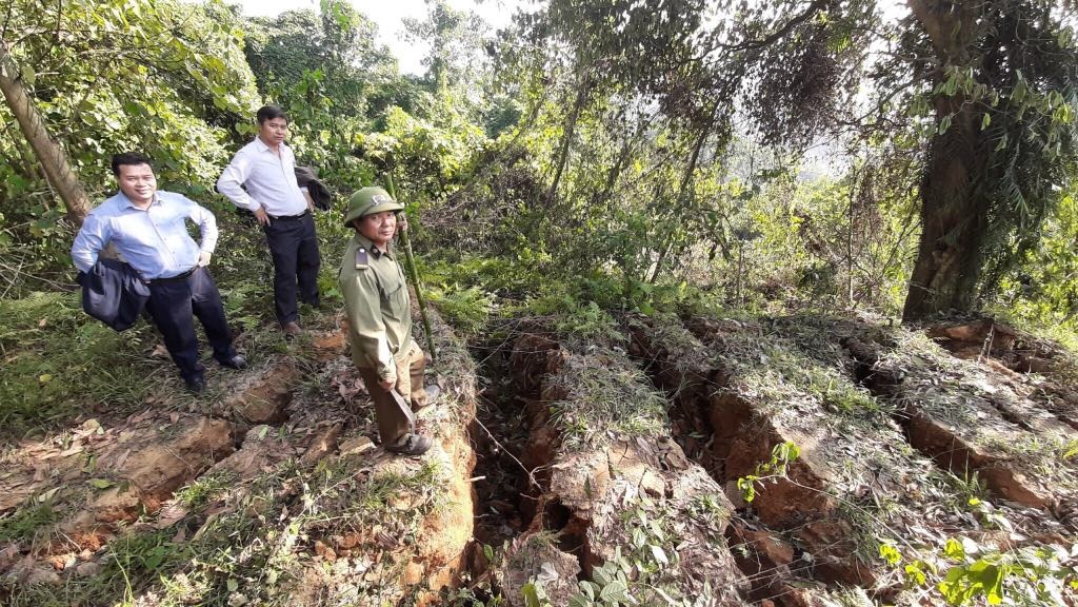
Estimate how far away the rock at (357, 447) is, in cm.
285.4
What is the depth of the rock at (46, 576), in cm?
216.6
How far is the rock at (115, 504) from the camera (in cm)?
253.5
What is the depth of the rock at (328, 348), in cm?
393.8
